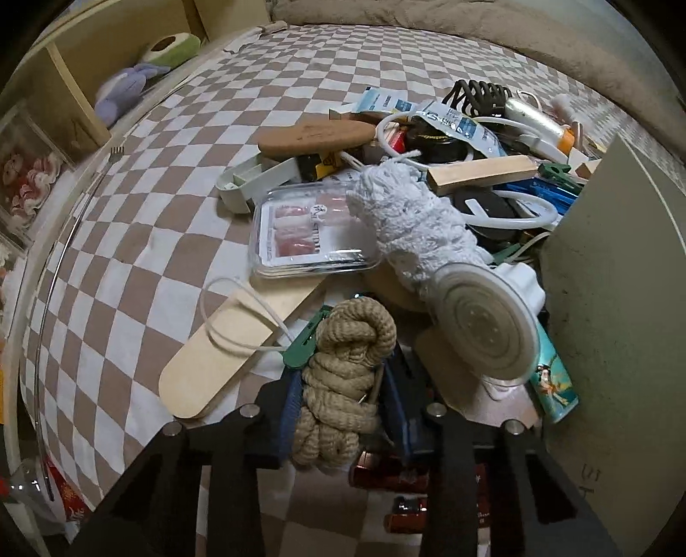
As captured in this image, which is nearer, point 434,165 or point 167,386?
point 167,386

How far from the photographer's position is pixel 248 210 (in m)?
0.158

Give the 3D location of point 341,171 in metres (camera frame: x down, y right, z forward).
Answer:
(-0.074, -0.001, 0.170)

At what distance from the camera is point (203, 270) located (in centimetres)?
14.5

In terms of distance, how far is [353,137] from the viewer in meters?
0.162

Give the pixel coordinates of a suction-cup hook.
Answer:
(485, 325)

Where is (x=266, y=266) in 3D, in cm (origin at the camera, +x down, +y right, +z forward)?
(-0.6, -3.8, 12.5)

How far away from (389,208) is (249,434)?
10.0cm

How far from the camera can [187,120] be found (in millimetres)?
265

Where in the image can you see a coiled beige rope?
[356,330]

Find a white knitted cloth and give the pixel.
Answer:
(412,222)

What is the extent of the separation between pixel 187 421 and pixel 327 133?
0.200 m

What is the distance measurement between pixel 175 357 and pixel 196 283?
47mm

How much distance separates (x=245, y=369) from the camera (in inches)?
4.64

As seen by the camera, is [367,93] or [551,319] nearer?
[551,319]

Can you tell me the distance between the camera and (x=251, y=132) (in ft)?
0.728

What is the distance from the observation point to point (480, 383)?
0.341ft

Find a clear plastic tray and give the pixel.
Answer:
(309, 231)

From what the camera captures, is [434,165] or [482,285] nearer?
[482,285]

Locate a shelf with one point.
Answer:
(64, 93)

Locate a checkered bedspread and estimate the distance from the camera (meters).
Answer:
[171, 192], 0.189 meters

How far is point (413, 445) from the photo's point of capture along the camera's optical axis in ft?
0.205
